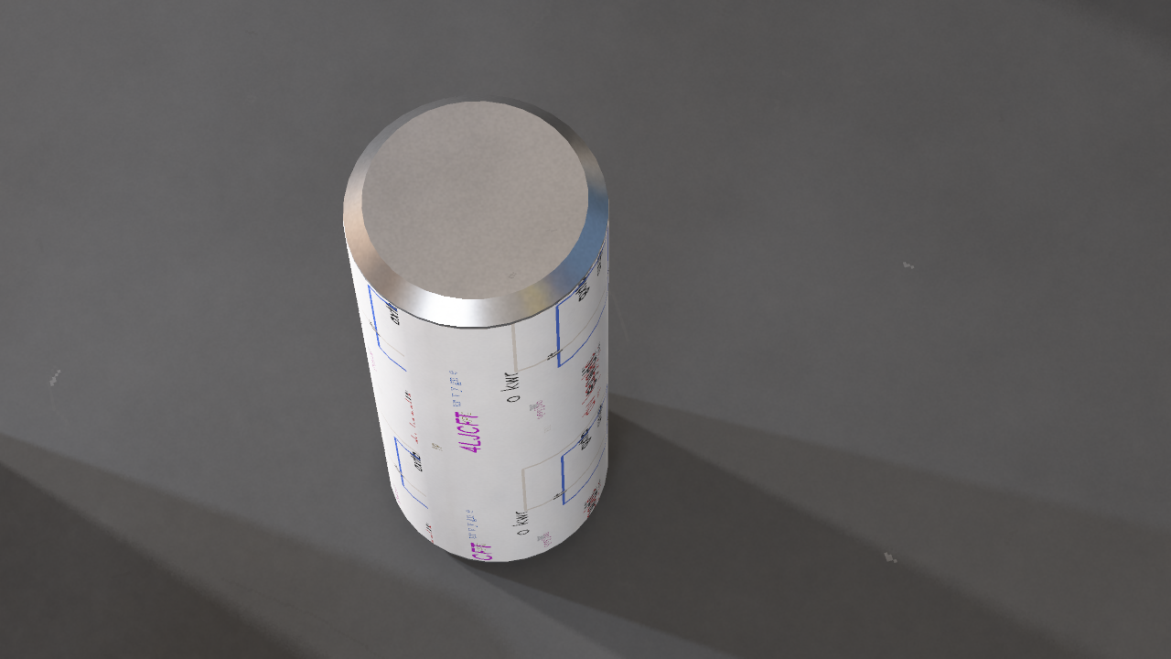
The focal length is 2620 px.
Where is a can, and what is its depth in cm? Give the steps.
Position in the image: (485, 321)
Edge pixels: (362, 328), (607, 328)
Span in the image = 607 - 362 = 245 px
Actual span ≈ 5.2 cm
Distance = focal length × actual span / span in the image = 2620 × 5.2 / 245 = 55.6 cm
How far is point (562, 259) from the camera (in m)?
0.51
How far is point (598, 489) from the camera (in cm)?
62.4
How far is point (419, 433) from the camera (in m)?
0.57
